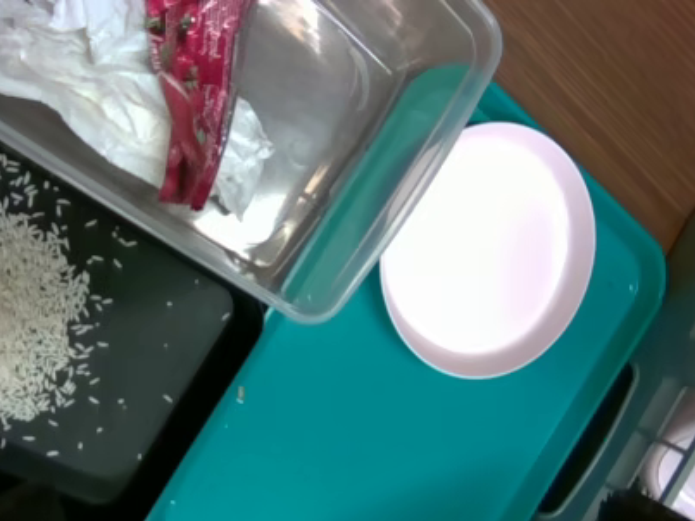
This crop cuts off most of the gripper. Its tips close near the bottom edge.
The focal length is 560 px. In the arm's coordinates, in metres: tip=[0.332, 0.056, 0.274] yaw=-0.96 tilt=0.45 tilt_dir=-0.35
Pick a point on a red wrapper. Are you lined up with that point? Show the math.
Red wrapper: at (195, 26)
Going straight down, the gripper lands at: (168, 279)
Gap right in the picture ~ 0.014 m
Gap up in the picture ~ 0.137 m
Picture right, in the arm's axes = (cos(yaw), sin(yaw)) = (cos(-0.96), sin(-0.96)) = (0.574, -0.819)
Picture up, in the arm's axes = (-sin(yaw), cos(yaw)) = (0.819, 0.574)
Move = gap right * picture right + gap up * picture up = 0.014 * (0.574, -0.819) + 0.137 * (0.819, 0.574) = (0.120, 0.067) m
Goal = tip + move = (0.332, 0.056) + (0.120, 0.067) = (0.452, 0.123) m
Length of the move = sqrt(0.120**2 + 0.067**2) = 0.137 m
Lined up (within 0.02 m)? 0.137 >= 0.02, so no
